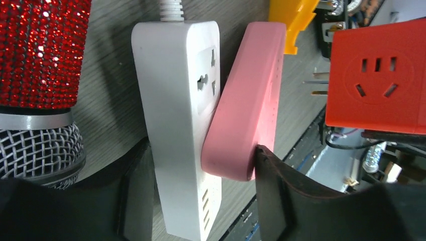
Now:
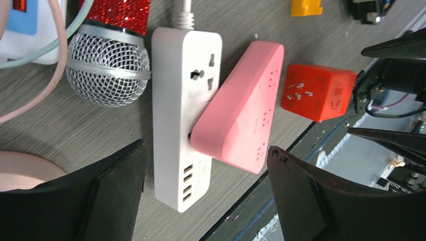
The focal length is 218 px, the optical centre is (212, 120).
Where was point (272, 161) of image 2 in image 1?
on the gripper
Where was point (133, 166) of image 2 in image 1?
on the gripper
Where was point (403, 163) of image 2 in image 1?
[356, 182]
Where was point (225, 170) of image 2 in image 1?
hidden
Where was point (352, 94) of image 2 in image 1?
[319, 126]
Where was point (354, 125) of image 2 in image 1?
[319, 153]
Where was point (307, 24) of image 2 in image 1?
hidden
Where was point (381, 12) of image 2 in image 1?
hidden
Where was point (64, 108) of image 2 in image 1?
out of view
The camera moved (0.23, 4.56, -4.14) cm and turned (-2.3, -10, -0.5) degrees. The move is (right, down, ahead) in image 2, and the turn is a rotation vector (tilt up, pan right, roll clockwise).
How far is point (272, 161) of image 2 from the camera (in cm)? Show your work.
In image 1: it moves with the camera, so can't triangulate
Depth ≈ 13.7 cm
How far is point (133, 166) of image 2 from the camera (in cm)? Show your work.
In image 1: it moves with the camera, so can't triangulate
Depth ≈ 11.7 cm
